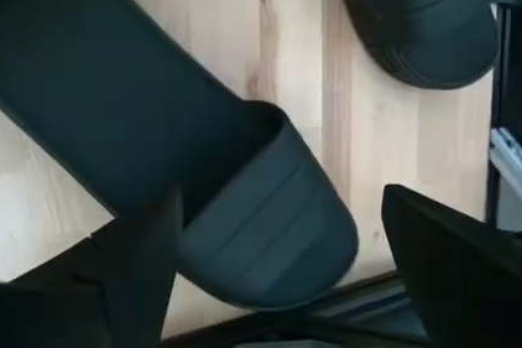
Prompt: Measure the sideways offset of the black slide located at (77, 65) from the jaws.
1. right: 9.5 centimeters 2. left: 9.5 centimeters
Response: 2. left: 9.5 centimeters

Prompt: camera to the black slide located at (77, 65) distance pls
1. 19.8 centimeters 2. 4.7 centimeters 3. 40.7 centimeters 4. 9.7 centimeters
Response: 1. 19.8 centimeters

